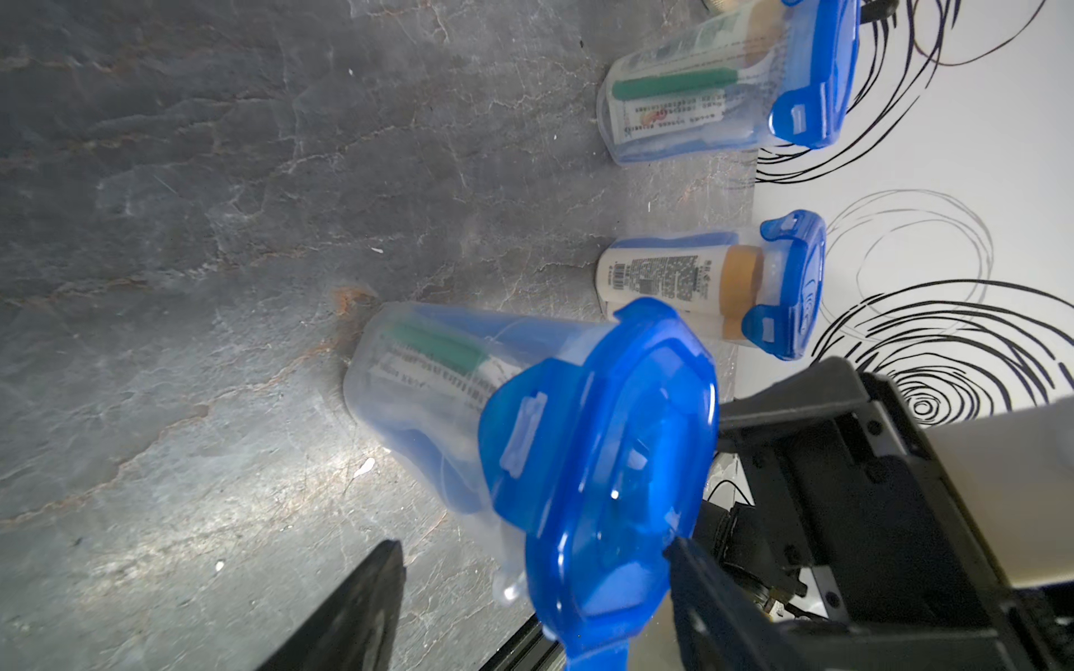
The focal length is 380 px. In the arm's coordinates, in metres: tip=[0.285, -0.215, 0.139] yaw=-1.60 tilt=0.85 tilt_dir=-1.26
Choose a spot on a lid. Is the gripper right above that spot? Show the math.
Lid: at (598, 464)
Going straight down, the gripper lands at: (533, 552)
Offset right in the image ≈ 0.006 m
Offset up in the image ≈ 0.025 m
Image right, in the arm's axes = (cos(yaw), sin(yaw)) = (cos(-1.60), sin(-1.60)) = (-0.029, -1.000)
Image up, in the arm's axes = (-sin(yaw), cos(yaw)) = (1.000, -0.029)
Move = offset right * image right + offset up * image up = 0.006 * (-0.029, -1.000) + 0.025 * (1.000, -0.029) = (0.025, -0.007) m
Target = tip + move = (0.285, -0.215) + (0.025, -0.007) = (0.310, -0.222) m
Distance to move = sqrt(0.025^2 + (-0.007)^2) = 0.026 m
Lined up (within 0.02 m)? 0.026 >= 0.02, so no
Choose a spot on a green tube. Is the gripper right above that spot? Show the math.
Green tube: at (674, 86)
Going straight down, the gripper lands at: (533, 552)
Offset right in the image ≈ 0.202 m
Offset up in the image ≈ 0.170 m
Image right, in the arm's axes = (cos(yaw), sin(yaw)) = (cos(-1.60), sin(-1.60)) = (-0.029, -1.000)
Image up, in the arm's axes = (-sin(yaw), cos(yaw)) = (1.000, -0.029)
Move = offset right * image right + offset up * image up = 0.202 * (-0.029, -1.000) + 0.170 * (1.000, -0.029) = (0.164, -0.207) m
Target = tip + move = (0.285, -0.215) + (0.164, -0.207) = (0.449, -0.422) m
Distance to move = sqrt(0.164^2 + (-0.207)^2) = 0.264 m
Lined up (within 0.02 m)? 0.264 >= 0.02, so no
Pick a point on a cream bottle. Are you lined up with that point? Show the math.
Cream bottle: at (668, 279)
Going straight down, the gripper lands at: (533, 552)
Offset right in the image ≈ 0.207 m
Offset up in the image ≈ 0.052 m
Image right, in the arm's axes = (cos(yaw), sin(yaw)) = (cos(-1.60), sin(-1.60)) = (-0.029, -1.000)
Image up, in the arm's axes = (-sin(yaw), cos(yaw)) = (1.000, -0.029)
Move = offset right * image right + offset up * image up = 0.207 * (-0.029, -1.000) + 0.052 * (1.000, -0.029) = (0.046, -0.209) m
Target = tip + move = (0.285, -0.215) + (0.046, -0.209) = (0.331, -0.424) m
Distance to move = sqrt(0.046^2 + (-0.209)^2) = 0.214 m
Lined up (within 0.02 m)? 0.214 >= 0.02, so no
